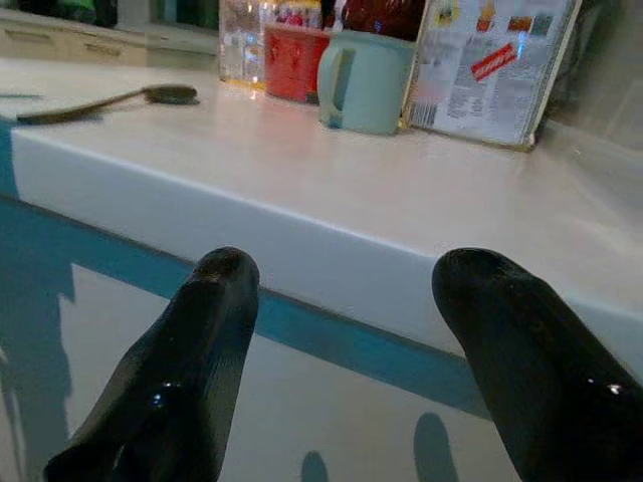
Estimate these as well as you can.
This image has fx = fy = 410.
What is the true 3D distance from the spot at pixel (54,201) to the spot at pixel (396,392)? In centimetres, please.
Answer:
Close to 18.3 cm.
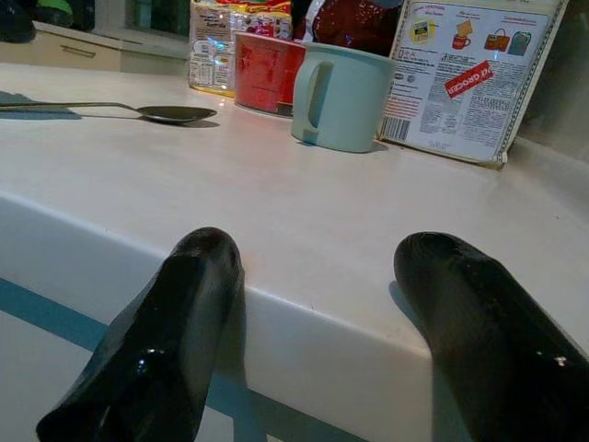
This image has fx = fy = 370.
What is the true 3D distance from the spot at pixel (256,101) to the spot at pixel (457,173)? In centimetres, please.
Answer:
Close to 24.8 cm.
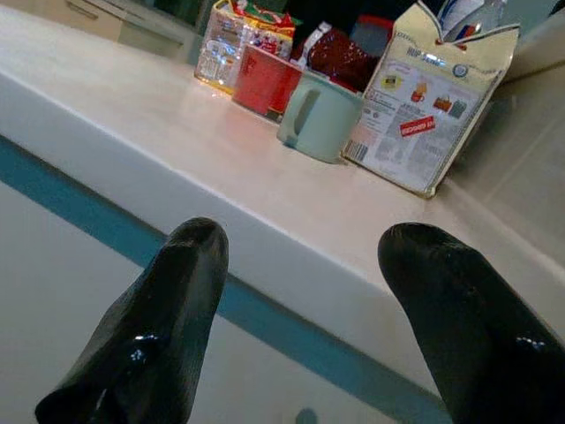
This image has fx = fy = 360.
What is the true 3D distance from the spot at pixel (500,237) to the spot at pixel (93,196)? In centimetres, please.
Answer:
Close to 32.2 cm.
